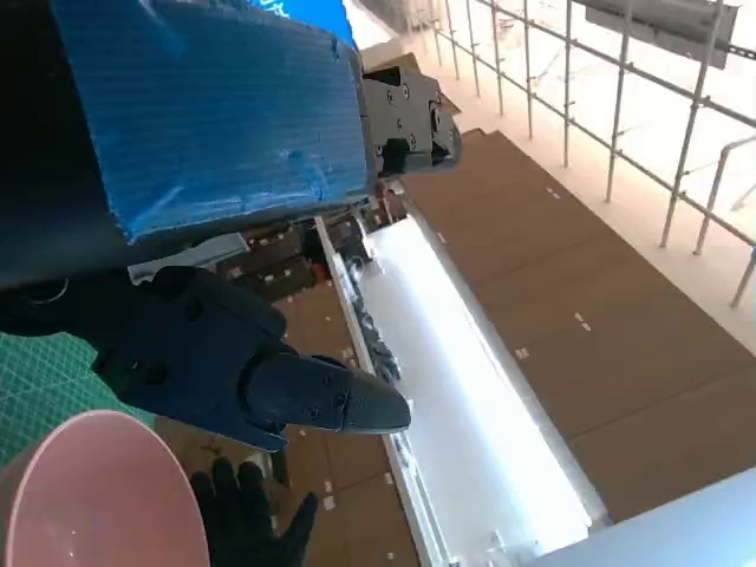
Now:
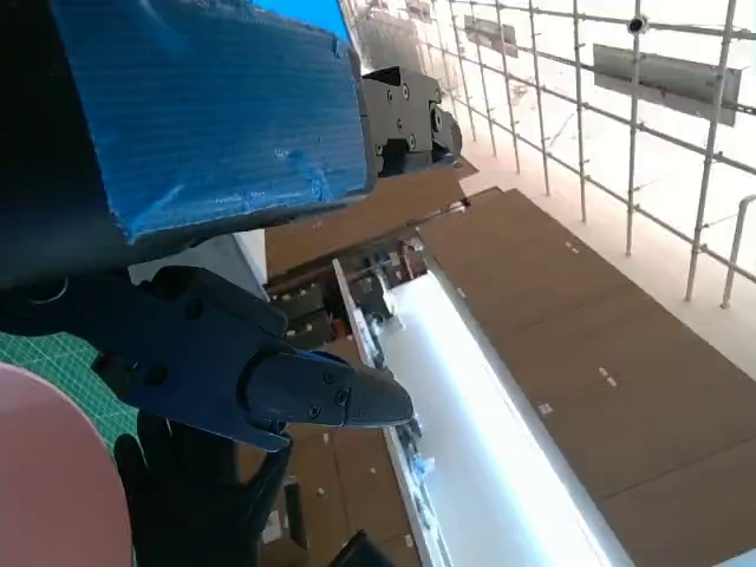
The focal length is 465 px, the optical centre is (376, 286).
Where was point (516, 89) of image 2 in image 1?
[503, 23]
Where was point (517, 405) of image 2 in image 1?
[495, 350]
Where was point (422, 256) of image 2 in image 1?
[402, 200]
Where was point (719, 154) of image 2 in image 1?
[707, 98]
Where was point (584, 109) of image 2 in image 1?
[572, 46]
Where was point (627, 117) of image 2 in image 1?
[617, 57]
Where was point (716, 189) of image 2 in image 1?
[698, 135]
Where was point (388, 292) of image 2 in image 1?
[367, 236]
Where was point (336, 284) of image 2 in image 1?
[314, 229]
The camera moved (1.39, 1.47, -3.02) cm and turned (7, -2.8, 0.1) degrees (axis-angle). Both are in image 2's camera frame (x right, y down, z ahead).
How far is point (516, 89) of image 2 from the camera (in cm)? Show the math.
In image 1: (503, 23)
Lens distortion: small
Corrected for the turn = (503, 23) rotated by (-7, 2.8, -0.1) degrees = (519, 90)
Disparity in x = 519 - 516 = 3 px, too small to triangulate
Depth ~ 418.0 cm
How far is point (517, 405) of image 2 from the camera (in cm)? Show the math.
In image 1: (495, 350)
Lens distortion: small
Corrected for the turn = (495, 350) rotated by (-7, 2.8, -0.1) degrees = (523, 410)
Disparity in x = 523 - 517 = 6 px, too small to triangulate
Depth ~ 231.6 cm
